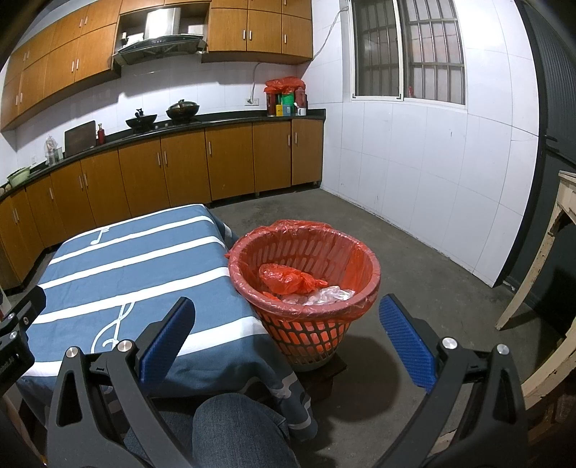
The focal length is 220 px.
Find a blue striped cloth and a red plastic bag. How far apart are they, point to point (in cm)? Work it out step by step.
Blue striped cloth: at (112, 280), depth ≈ 34.3 cm
Red plastic bag: at (280, 278), depth ≈ 45.8 cm
Offset in the image plane ≈ 34.4 cm
Depth offset = 45.8 − 34.3 = 11.5 cm
Total distance = √(offset in the image plane² + depth offset²) = √(34.4² + 11.5²) = 36.3 cm
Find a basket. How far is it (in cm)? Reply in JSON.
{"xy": [309, 333], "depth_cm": 34.9}
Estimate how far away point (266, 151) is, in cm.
192.4
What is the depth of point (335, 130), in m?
1.94
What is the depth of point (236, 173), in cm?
188.9
